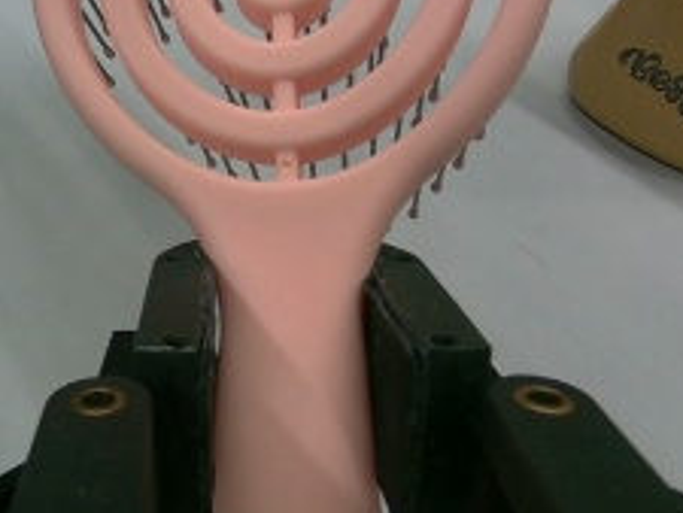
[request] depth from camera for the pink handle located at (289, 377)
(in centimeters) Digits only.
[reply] 9.1
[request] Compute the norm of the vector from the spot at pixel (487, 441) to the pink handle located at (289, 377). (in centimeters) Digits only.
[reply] 2.8
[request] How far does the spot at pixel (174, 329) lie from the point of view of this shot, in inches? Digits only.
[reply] 3.1
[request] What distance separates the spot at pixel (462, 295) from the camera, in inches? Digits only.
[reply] 8.6
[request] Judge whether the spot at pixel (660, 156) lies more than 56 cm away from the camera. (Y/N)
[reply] N
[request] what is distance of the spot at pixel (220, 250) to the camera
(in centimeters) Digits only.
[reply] 9.9
